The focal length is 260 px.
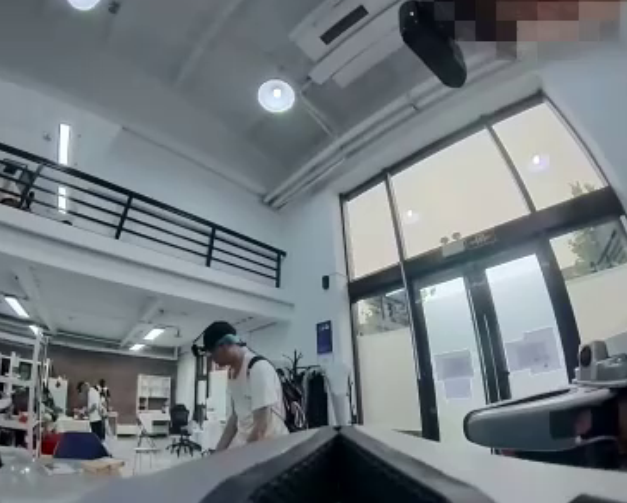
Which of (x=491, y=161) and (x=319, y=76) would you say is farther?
(x=319, y=76)

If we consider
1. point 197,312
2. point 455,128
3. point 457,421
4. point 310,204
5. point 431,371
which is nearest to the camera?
point 457,421

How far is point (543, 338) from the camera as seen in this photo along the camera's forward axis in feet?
6.25

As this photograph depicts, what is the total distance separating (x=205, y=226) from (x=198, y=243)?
379mm

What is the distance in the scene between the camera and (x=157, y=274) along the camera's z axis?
2919 millimetres

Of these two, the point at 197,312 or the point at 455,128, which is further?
the point at 197,312

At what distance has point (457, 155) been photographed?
132.98 inches

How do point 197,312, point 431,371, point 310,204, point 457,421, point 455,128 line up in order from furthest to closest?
point 310,204
point 197,312
point 455,128
point 431,371
point 457,421

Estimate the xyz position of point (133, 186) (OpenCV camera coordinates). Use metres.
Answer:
(-2.518, -0.985, 3.339)

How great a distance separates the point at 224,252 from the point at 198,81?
2.97 m

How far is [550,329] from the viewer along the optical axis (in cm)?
188.9

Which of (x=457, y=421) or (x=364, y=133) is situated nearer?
(x=457, y=421)

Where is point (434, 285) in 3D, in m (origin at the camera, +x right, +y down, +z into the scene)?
(1.479, 0.377, 2.960)

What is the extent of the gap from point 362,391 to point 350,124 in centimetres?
432.2

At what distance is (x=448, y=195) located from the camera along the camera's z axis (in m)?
3.26

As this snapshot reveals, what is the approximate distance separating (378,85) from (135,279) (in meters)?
4.50

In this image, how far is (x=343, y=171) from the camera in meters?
4.46

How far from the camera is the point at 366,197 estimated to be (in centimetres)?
439.8

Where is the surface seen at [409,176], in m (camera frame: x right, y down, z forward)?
(1.440, -1.181, 3.860)

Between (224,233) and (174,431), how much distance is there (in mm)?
4733

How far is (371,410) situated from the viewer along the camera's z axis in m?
2.91

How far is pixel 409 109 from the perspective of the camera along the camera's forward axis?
11.475 ft

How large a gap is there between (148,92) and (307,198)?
3358 millimetres
